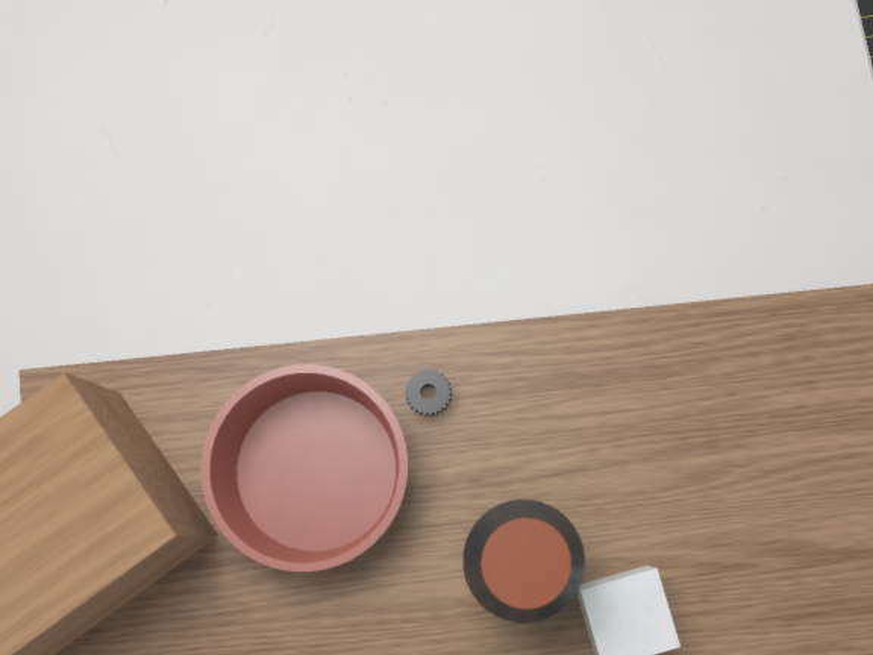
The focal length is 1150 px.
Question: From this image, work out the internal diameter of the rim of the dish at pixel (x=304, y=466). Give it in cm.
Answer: Around 8 cm.

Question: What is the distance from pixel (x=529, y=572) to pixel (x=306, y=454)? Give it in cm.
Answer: Around 14 cm.

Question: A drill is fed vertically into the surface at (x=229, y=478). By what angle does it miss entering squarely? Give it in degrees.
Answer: Around 82°.

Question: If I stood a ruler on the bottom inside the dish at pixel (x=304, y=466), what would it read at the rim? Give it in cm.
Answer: Around 3 cm.

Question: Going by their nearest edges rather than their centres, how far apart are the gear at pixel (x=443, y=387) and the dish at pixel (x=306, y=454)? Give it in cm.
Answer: Around 1 cm.

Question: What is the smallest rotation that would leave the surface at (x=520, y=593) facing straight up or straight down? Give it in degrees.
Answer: Around 0°.

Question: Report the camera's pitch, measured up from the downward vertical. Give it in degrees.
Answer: Around 10°.

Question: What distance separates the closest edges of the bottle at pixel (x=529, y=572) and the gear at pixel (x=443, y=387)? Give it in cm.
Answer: Around 5 cm.

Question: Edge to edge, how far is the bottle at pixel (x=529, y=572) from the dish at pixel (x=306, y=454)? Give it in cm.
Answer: Around 3 cm.

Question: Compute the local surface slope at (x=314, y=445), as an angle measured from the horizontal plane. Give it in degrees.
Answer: Around 0°.

